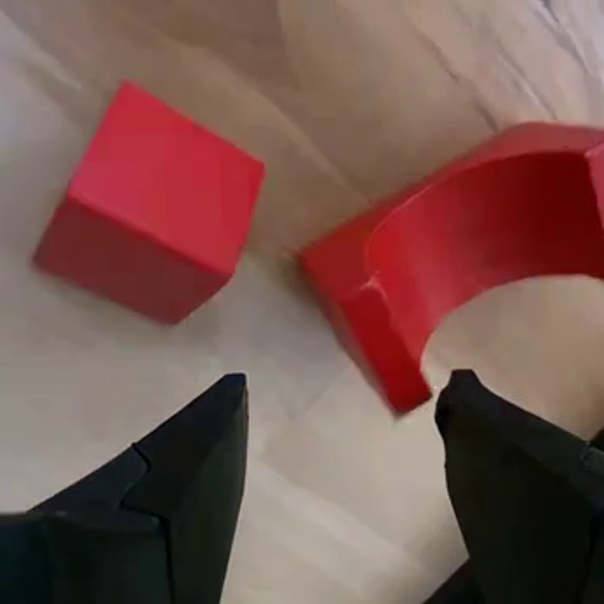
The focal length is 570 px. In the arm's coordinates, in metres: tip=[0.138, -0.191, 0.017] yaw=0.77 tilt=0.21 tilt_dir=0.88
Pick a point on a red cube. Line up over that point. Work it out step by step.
Red cube: pixel (148, 202)
Spot straight below the gripper: (321, 346)
Error right in the image ≈ -0.035 m
Error up in the image ≈ 0.038 m
Image right, in the arm's axes = (cos(yaw), sin(yaw)) = (cos(0.77), sin(0.77)) = (0.718, 0.696)
Image up, in the arm's axes = (-sin(yaw), cos(yaw)) = (-0.696, 0.718)
Move = error right × image right + error up × image up = -0.035 × (0.718, 0.696) + 0.038 × (-0.696, 0.718) = (-0.052, 0.003) m
New position = tip + move = (0.138, -0.191) + (-0.052, 0.003) = (0.086, -0.188) m
Length of the move = √((-0.052)² + 0.003²) = 0.052 m
Lined up already (within 0.02 m)? 0.052 ≥ 0.02, so no
